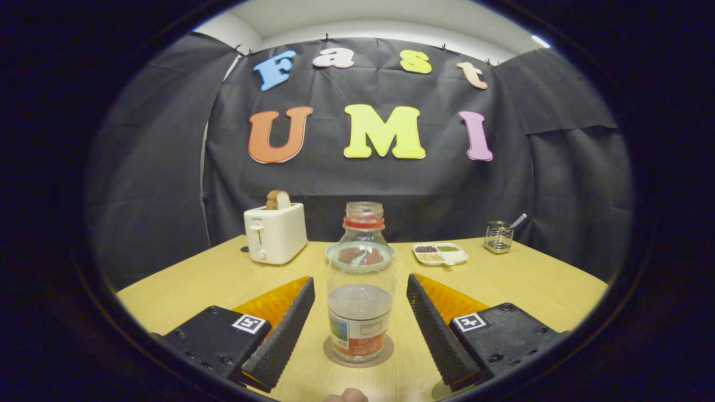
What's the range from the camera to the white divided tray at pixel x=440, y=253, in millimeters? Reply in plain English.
The range from the camera to the white divided tray at pixel x=440, y=253 is 498 millimeters.
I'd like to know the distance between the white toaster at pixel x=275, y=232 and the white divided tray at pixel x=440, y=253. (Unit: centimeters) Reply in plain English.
A string stretched from the white toaster at pixel x=275, y=232 to the white divided tray at pixel x=440, y=253 would measure 46.6 centimeters.
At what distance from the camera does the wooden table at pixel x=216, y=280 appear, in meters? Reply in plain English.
The wooden table at pixel x=216, y=280 appears at a camera distance of 0.327 meters.
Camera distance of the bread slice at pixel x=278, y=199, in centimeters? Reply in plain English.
Measured from the camera, the bread slice at pixel x=278, y=199 is 52.6 centimeters away.
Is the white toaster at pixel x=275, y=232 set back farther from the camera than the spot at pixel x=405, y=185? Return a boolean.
false
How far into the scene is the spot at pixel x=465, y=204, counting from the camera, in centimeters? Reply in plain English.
The spot at pixel x=465, y=204 sits 75.5 centimeters from the camera.
